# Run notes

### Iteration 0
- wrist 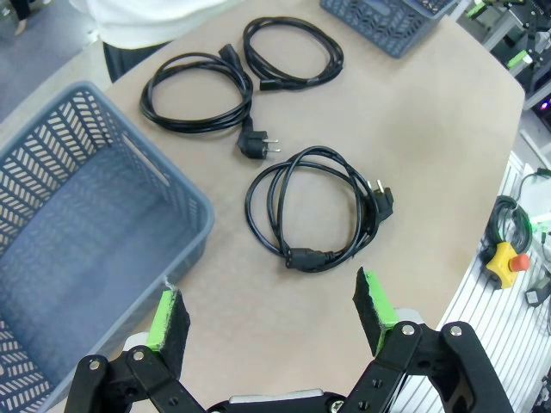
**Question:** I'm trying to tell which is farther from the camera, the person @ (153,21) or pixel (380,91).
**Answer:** Pixel (380,91).

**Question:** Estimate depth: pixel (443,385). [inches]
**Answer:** 3.4 in.

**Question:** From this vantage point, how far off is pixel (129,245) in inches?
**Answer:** 13.6 in.


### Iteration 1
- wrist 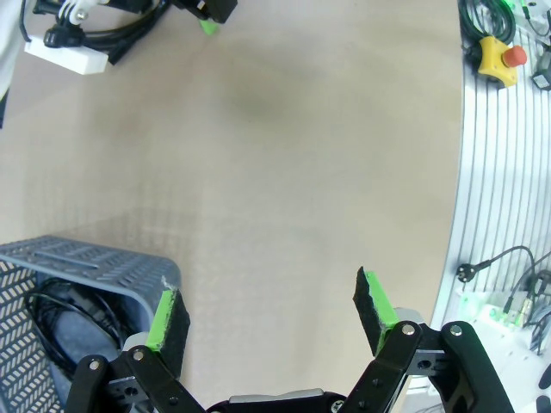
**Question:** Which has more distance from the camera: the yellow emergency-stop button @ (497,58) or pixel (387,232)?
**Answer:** The yellow emergency-stop button @ (497,58).

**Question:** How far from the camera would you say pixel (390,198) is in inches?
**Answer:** 13.2 in.

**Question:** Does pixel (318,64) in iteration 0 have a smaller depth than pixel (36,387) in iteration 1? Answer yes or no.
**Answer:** No.

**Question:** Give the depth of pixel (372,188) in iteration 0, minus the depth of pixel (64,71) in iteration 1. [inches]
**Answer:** 5.4 in.

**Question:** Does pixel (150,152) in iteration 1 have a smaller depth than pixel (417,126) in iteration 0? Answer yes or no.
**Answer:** Yes.

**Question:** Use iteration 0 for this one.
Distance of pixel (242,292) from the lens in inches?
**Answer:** 14.1 in.

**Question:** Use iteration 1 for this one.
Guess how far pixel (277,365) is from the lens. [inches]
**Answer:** 13.8 in.

